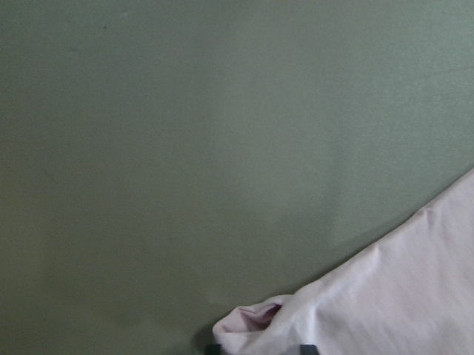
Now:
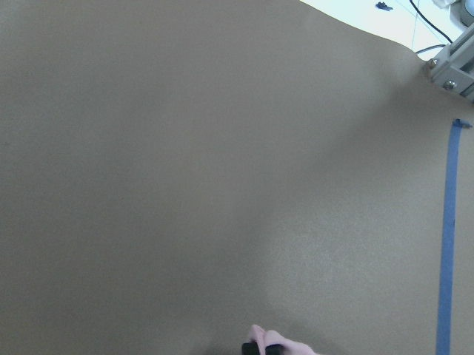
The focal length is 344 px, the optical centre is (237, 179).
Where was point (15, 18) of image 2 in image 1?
out of view
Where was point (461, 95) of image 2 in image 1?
out of view
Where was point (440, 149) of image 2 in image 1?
out of view
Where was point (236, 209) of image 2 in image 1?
out of view
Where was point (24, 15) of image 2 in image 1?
out of view
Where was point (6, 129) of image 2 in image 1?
out of view
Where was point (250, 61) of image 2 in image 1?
out of view
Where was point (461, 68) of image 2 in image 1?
out of view
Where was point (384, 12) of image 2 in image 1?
out of view
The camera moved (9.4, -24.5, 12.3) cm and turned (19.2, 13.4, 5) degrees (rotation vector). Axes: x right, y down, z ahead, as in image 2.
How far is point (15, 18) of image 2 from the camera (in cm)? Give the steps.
Same point in image 1: out of view, so can't triangulate
Depth ~ 24.2 cm
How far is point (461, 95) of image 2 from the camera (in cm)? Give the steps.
Same point in image 1: out of view, so can't triangulate
Depth ~ 31.5 cm
